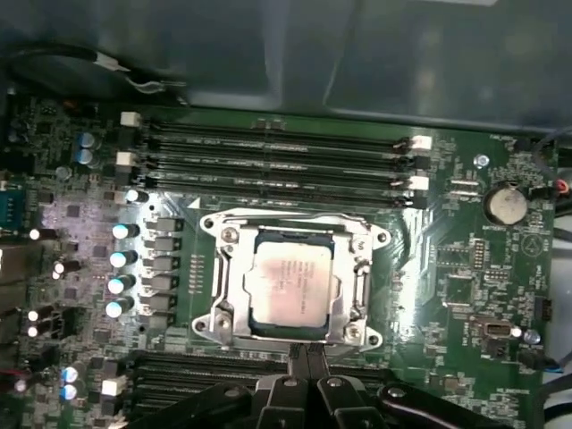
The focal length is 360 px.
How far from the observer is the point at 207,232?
0.636 feet

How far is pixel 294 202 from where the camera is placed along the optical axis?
19.3 cm

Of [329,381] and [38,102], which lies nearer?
[329,381]

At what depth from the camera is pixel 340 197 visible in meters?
0.19

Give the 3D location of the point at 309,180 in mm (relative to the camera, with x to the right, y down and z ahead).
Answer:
(13, -21, 193)

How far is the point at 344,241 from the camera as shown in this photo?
0.617 ft

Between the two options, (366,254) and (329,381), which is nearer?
(329,381)

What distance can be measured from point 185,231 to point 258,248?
1.66 inches

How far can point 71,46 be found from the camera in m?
0.14

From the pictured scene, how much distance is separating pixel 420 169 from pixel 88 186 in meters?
0.18

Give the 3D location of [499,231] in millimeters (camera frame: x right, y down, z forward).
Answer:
(119, 7, 196)

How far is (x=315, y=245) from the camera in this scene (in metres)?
0.19

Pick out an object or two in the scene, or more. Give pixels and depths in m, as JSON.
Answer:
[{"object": "cpu", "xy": [291, 282], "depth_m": 0.186}, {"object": "socket", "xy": [234, 234], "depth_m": 0.187}]

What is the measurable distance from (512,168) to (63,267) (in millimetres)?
248

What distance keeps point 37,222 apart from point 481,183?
247 mm

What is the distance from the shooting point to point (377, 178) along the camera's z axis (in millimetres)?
192

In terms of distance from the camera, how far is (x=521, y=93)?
149 mm

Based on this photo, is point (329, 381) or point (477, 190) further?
point (477, 190)
